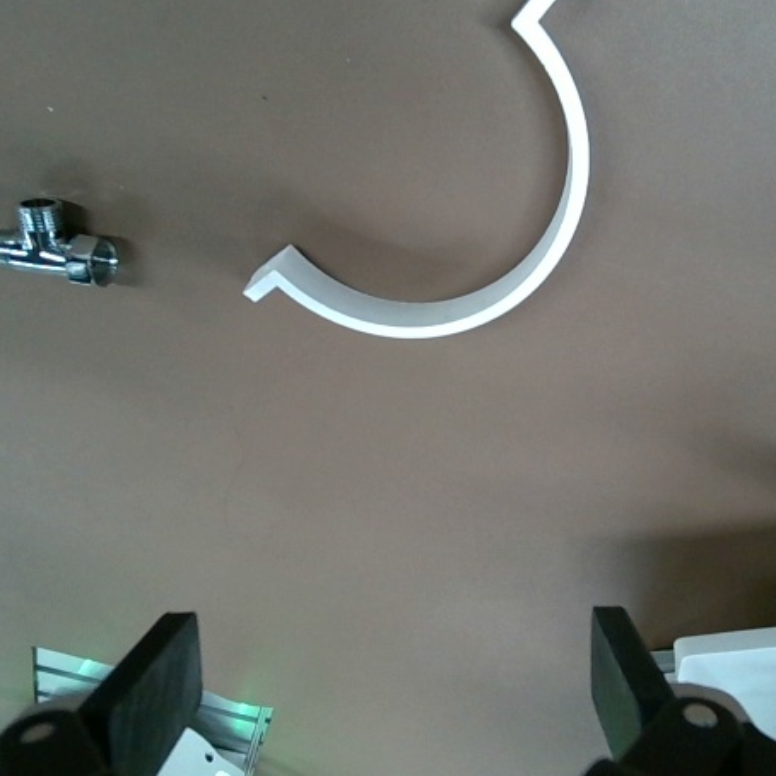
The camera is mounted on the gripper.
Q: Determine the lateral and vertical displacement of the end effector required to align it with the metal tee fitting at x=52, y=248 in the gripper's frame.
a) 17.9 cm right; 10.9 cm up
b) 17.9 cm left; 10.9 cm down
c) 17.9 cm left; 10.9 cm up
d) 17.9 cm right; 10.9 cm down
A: c
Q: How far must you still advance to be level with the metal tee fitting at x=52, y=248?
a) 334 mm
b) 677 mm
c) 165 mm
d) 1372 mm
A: c
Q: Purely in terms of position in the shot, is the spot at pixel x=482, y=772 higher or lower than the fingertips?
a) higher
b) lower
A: b
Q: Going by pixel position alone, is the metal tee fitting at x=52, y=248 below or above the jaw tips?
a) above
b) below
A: a
